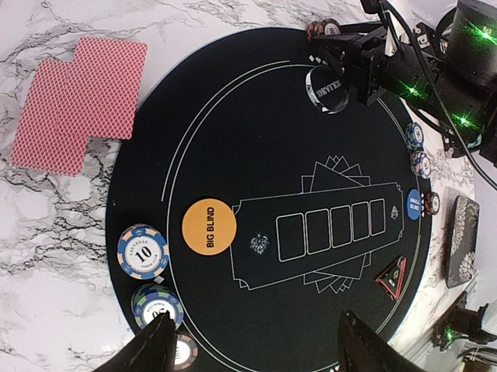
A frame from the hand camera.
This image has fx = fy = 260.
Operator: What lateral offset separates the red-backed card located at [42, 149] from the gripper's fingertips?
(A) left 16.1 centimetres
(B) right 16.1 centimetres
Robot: (A) left 16.1 centimetres
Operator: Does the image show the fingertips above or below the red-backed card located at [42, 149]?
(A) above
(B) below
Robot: (B) below
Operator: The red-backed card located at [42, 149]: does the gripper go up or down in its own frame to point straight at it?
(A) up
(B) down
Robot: (A) up
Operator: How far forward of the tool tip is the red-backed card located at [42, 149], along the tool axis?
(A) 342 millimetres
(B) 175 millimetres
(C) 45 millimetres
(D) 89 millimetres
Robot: (D) 89 millimetres
